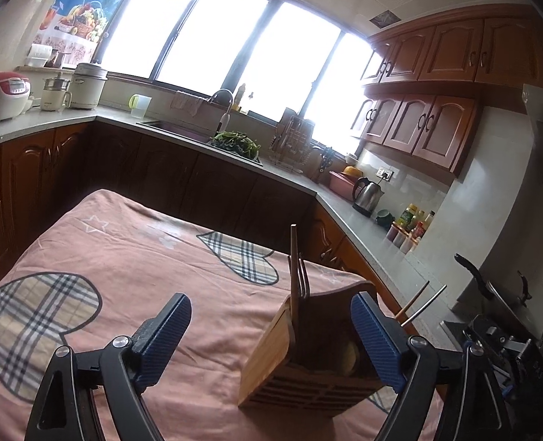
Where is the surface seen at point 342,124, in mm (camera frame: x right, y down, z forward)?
(634, -864, 1889)

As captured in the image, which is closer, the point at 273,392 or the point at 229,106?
the point at 273,392

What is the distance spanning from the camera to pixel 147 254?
364 mm

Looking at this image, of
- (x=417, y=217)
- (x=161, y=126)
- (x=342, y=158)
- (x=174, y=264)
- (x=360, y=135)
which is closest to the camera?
(x=174, y=264)

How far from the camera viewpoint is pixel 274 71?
1684 millimetres

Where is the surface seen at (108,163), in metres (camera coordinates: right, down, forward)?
(-0.955, -0.351, 1.091)

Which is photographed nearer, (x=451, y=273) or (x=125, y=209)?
(x=125, y=209)

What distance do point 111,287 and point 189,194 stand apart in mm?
1051

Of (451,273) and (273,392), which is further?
(451,273)

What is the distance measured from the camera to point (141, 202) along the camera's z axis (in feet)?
4.027

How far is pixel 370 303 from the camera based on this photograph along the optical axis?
3.91 inches

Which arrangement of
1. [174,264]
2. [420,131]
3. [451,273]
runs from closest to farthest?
[174,264] → [451,273] → [420,131]

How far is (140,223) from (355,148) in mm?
2045

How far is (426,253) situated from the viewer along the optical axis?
0.846 m

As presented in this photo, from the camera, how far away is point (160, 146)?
1.114 meters

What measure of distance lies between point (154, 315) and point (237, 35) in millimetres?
2109

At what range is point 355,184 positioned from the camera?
148.6 centimetres

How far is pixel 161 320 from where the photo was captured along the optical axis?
8.5 centimetres

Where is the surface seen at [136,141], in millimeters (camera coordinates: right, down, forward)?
(-746, -448, 1075)

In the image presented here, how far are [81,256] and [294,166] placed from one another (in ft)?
5.075

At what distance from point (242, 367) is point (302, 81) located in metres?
2.071

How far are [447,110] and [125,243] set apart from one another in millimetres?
1399

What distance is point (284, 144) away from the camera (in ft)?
5.168
